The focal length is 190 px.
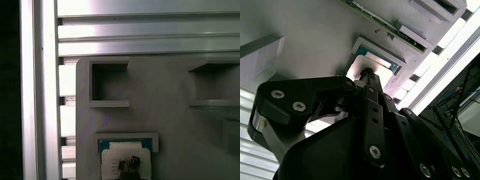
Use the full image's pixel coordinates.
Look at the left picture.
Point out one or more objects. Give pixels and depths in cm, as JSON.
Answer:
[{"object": "cpu", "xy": [112, 157], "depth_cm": 16.2}]

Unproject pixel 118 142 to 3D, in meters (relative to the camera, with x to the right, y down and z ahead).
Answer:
(-0.001, 0.046, 0.166)

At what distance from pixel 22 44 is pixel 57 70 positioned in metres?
0.043

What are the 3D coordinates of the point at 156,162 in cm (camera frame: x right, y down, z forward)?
(3.4, 6.9, 18.0)

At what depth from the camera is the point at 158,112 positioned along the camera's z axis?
0.183 m

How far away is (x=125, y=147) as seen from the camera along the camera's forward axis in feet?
0.541

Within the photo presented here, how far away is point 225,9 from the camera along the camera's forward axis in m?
0.198

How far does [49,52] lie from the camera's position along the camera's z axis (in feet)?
0.620

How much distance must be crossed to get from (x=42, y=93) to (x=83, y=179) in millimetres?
92

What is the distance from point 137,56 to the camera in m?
0.193

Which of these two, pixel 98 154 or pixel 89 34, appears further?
pixel 89 34

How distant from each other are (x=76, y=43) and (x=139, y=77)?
0.072m

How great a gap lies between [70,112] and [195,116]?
12.0 centimetres

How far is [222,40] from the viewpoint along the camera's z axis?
19.7 centimetres

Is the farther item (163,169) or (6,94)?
(6,94)

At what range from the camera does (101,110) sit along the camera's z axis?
181mm

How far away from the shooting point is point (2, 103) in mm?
999

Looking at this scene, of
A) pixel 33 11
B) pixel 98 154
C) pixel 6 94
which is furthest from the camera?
pixel 6 94
